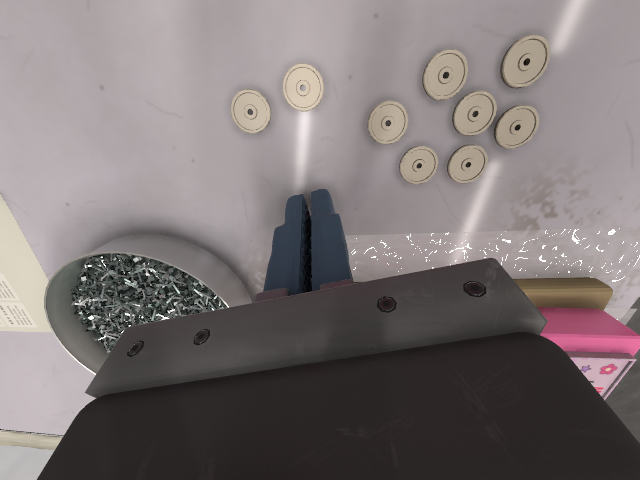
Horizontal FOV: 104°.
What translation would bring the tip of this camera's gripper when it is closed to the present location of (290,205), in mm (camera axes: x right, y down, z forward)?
(-11, 2, -15)

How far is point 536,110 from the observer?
0.141m

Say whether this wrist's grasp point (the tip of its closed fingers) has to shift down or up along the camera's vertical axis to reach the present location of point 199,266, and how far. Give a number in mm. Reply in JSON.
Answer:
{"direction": "down", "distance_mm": 38}

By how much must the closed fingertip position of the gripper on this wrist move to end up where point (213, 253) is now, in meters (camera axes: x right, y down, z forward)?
(-0.074, 0.031, 0.034)

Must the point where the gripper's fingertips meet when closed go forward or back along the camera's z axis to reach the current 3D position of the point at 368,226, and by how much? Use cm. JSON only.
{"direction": "forward", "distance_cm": 2.1}

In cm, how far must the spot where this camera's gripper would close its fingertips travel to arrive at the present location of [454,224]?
9.9

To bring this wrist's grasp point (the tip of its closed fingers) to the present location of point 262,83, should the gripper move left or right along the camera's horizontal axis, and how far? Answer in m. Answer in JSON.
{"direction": "left", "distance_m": 0.027}

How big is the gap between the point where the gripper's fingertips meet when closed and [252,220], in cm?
4.8

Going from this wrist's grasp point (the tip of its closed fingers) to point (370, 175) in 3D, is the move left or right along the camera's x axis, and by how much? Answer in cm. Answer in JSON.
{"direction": "right", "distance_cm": 3.7}

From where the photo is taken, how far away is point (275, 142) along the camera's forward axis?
152 mm

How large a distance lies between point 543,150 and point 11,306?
0.419 metres

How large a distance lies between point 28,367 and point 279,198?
1.038 feet

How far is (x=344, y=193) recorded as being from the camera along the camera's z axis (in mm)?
165

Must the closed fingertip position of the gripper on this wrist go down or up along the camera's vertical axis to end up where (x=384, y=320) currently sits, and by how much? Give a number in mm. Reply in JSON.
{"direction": "down", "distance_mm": 40}

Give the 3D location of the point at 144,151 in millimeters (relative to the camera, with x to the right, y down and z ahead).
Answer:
(-110, -55, 157)

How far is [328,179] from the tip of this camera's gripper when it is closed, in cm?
2.3

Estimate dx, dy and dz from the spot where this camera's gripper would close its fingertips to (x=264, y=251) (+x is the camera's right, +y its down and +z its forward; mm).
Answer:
(-36, 29, 32)

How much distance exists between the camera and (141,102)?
0.477 feet

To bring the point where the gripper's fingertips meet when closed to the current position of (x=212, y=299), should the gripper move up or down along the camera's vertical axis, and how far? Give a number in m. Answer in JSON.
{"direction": "down", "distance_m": 0.065}

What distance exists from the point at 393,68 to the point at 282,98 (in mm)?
62
